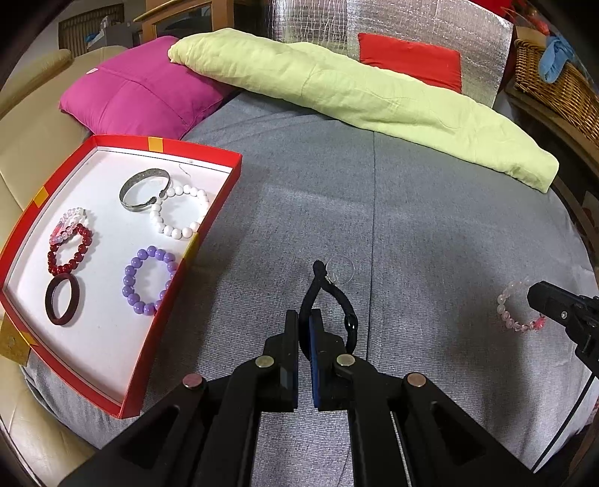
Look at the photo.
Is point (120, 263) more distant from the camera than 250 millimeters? No.
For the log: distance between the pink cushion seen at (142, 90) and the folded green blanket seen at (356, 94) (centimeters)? 37.8 centimeters.
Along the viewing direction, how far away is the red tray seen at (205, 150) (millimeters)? 228 millimeters.
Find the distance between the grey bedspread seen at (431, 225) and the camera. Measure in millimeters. 215 millimeters.
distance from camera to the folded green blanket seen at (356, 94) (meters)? 0.298 meters.
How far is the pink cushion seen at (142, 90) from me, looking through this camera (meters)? 0.256 meters.
